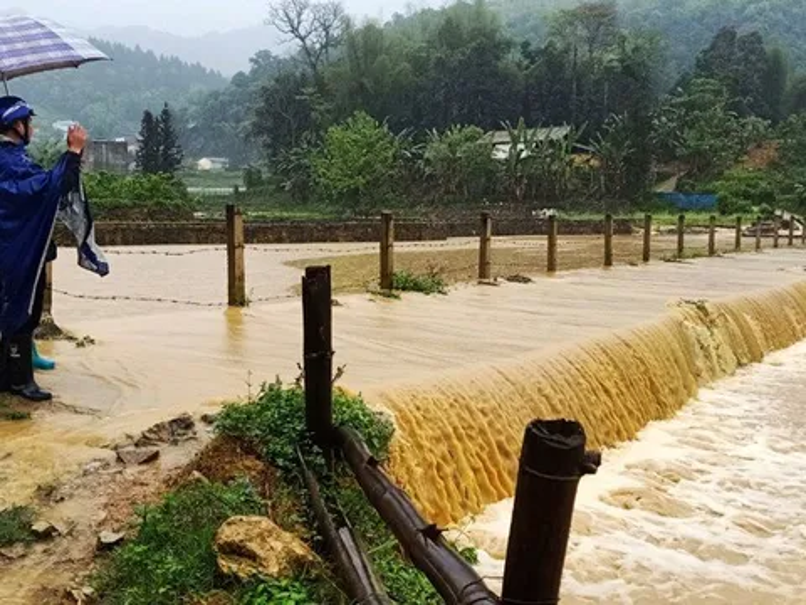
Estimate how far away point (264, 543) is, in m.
3.309
